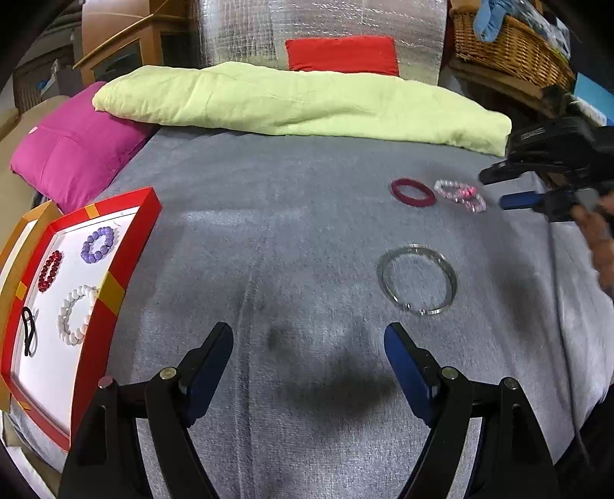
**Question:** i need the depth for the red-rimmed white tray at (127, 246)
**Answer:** 0.166 m

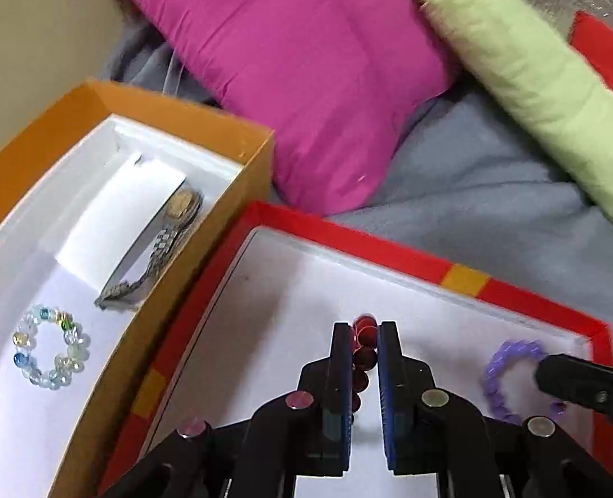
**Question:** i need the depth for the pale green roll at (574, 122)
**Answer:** 0.255 m

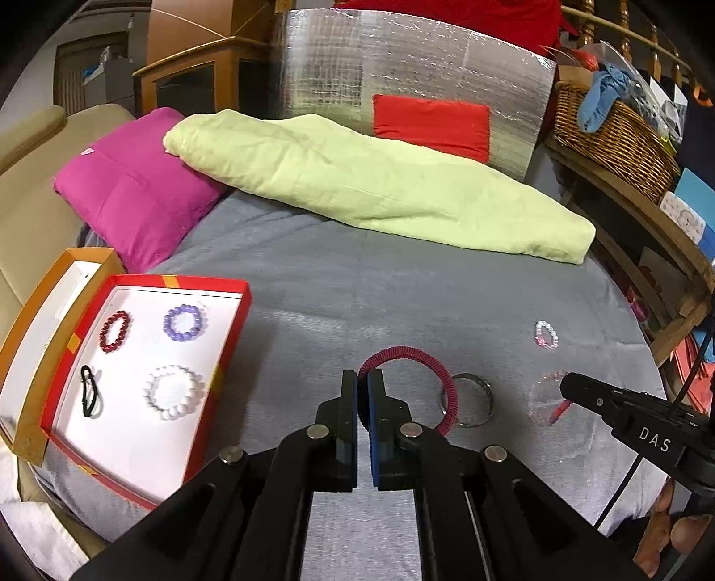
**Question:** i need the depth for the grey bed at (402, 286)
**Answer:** 0.369 m

